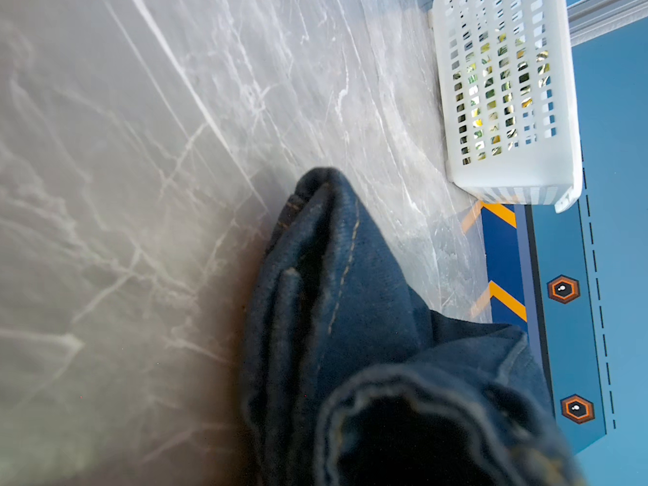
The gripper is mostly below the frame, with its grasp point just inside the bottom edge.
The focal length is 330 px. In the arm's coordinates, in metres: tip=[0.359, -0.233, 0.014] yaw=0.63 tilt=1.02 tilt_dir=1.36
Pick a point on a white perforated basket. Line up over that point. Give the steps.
White perforated basket: at (503, 37)
Spot straight below the gripper: (258, 464)
Gap right in the image ≈ 0.267 m
Gap up in the image ≈ 0.292 m
Image right, in the arm's axes = (cos(yaw), sin(yaw)) = (cos(0.63), sin(0.63)) = (0.808, 0.589)
Image up, in the arm's axes = (-sin(yaw), cos(yaw)) = (-0.589, 0.808)
Move = gap right * image right + gap up * image up = 0.267 * (0.808, 0.589) + 0.292 * (-0.589, 0.808) = (0.044, 0.393) m
New position = tip + move = (0.359, -0.233) + (0.044, 0.393) = (0.403, 0.160) m
Distance to move = sqrt(0.044^2 + 0.393^2) = 0.395 m
Already lined up (within 0.02 m)? 0.395 >= 0.02, so no
